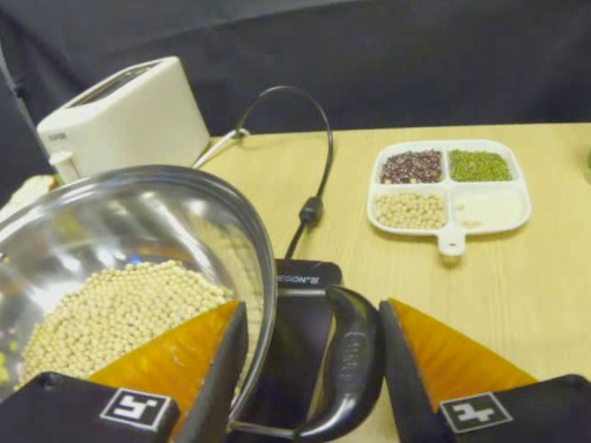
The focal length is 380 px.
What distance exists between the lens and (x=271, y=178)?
444mm

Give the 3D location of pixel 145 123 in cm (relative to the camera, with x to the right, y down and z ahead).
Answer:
(-17.2, -12.0, 38.1)

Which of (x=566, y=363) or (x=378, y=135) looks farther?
(x=378, y=135)

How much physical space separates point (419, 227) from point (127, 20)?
62.0 cm

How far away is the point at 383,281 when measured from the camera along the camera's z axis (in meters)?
0.29

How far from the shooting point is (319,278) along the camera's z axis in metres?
0.25

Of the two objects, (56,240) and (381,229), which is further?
(381,229)

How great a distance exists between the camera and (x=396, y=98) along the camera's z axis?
0.55 m

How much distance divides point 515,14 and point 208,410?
0.61 meters

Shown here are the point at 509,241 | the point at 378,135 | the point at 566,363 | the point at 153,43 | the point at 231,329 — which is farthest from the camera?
the point at 153,43

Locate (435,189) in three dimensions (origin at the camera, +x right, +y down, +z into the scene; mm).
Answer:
(137, -33, 345)

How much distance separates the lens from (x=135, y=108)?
1.189 feet

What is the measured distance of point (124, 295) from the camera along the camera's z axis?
0.22 m

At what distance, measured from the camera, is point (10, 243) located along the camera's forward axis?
0.21m

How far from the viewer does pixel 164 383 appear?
0.298 ft

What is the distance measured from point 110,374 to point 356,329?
0.08 m

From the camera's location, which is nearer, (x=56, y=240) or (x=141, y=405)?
(x=141, y=405)

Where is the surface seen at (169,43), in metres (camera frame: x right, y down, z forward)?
(-0.228, -0.345, 0.555)

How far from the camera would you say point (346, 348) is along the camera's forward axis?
0.386 ft

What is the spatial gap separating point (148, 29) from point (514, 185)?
2.071ft

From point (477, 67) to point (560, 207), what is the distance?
31.0 cm

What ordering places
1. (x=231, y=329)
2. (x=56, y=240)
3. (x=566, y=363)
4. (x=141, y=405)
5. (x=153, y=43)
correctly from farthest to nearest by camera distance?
(x=153, y=43), (x=56, y=240), (x=566, y=363), (x=231, y=329), (x=141, y=405)

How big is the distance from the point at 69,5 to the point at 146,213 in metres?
0.63
